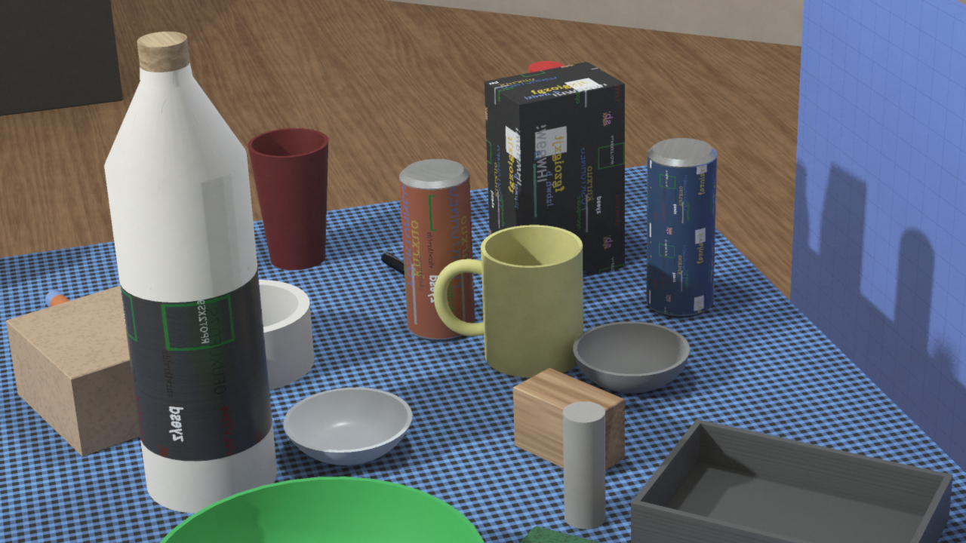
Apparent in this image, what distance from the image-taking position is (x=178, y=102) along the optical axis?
1088 millimetres

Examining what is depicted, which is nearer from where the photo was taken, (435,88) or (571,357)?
(571,357)

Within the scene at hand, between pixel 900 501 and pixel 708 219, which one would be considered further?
pixel 708 219

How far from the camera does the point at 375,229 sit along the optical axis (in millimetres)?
1588

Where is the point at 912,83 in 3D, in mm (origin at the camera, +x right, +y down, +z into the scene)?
(361, -158, 1511)

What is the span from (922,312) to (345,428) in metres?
0.561

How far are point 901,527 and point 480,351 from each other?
0.371 meters

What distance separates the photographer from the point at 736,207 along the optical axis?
3674 millimetres

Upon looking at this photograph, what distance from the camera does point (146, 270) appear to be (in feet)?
3.647

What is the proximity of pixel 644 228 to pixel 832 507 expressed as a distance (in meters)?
0.462

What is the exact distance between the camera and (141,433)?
1.185 metres

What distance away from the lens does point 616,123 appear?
1.442 m

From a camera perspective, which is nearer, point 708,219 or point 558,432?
point 558,432

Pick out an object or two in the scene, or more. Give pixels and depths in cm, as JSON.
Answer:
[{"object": "bottle", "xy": [189, 287], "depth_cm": 111.3}, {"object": "can", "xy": [681, 227], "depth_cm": 137.7}]

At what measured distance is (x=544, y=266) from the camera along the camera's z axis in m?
1.297

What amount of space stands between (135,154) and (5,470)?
0.283 metres

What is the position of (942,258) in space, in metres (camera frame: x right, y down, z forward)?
(0.384, -0.011, 1.508)

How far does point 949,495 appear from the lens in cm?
113.4
